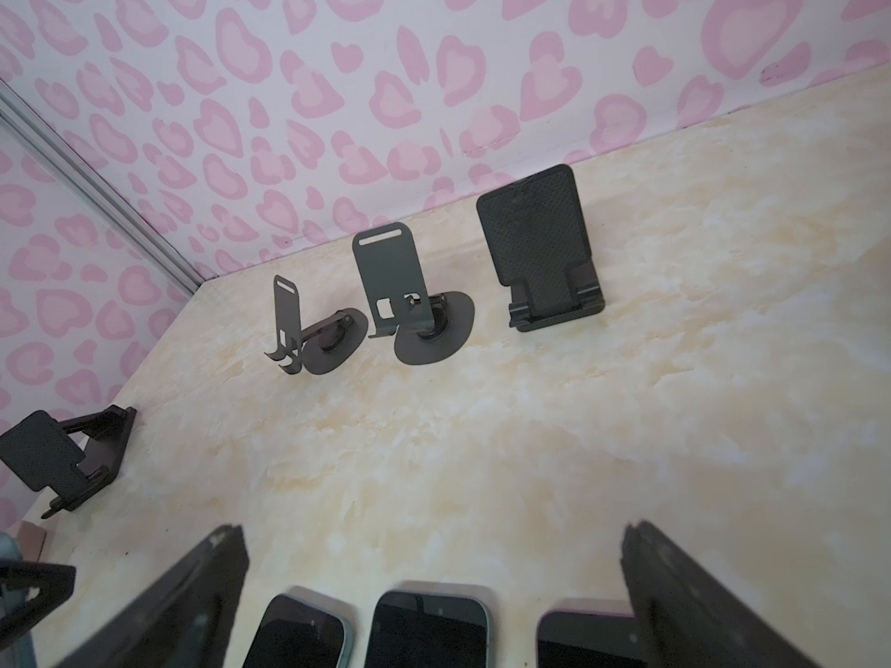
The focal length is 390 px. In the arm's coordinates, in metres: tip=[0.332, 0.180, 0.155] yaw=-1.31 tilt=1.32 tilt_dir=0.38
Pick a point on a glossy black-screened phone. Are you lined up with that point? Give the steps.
Glossy black-screened phone: at (580, 640)
Going straight down, the gripper lands at: (562, 654)
Error right in the picture ≈ 0.009 m
Error up in the picture ≈ 0.004 m
Picture right, in the arm's axes = (cos(yaw), sin(yaw)) = (cos(-1.31), sin(-1.31)) = (0.258, -0.966)
Picture up, in the arm's axes = (-sin(yaw), cos(yaw)) = (0.966, 0.258)
Move = error right × picture right + error up × picture up = 0.009 × (0.258, -0.966) + 0.004 × (0.966, 0.258) = (0.006, -0.008) m
New position = tip + move = (0.332, 0.180) + (0.006, -0.008) = (0.338, 0.172) m
Length of the move = √(0.006² + (-0.008)²) = 0.010 m
Lined up (within 0.02 m)? 0.010 < 0.02, so yes
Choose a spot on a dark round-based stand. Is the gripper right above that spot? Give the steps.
Dark round-based stand: at (420, 348)
Going straight down, the gripper lands at: (562, 654)
Error right in the picture ≈ -0.076 m
Error up in the picture ≈ 0.218 m
Picture right, in the arm's axes = (cos(yaw), sin(yaw)) = (cos(-1.31), sin(-1.31)) = (0.258, -0.966)
Picture up, in the arm's axes = (-sin(yaw), cos(yaw)) = (0.966, 0.258)
Move = error right × picture right + error up × picture up = -0.076 × (0.258, -0.966) + 0.218 × (0.966, 0.258) = (0.191, 0.130) m
New position = tip + move = (0.332, 0.180) + (0.191, 0.130) = (0.523, 0.310) m
Length of the move = √(0.191² + 0.130²) = 0.231 m
Lined up (within 0.02 m)? 0.231 ≥ 0.02, so no
